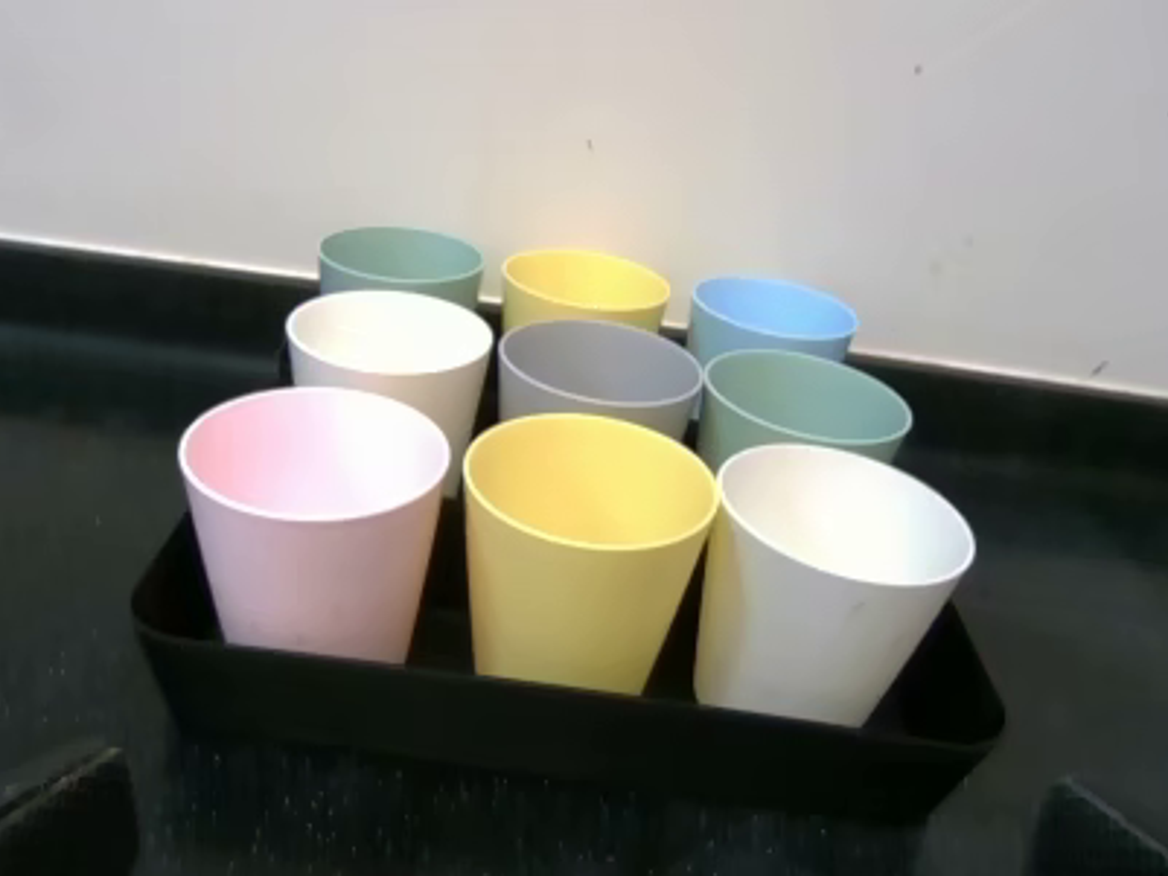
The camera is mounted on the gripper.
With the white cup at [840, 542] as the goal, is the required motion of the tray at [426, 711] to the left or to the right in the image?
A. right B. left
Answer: A. right
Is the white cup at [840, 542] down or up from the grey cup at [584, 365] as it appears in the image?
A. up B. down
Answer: B. down
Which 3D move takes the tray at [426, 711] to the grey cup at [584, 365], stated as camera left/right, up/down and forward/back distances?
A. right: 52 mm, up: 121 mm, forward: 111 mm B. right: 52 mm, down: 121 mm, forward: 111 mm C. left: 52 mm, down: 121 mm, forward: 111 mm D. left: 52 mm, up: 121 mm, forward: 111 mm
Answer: A. right: 52 mm, up: 121 mm, forward: 111 mm
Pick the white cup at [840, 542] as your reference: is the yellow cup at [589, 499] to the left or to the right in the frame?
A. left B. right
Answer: A. left
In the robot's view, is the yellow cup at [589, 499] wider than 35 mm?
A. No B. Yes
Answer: B. Yes
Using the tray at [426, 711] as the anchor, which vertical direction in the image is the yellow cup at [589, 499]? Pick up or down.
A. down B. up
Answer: B. up
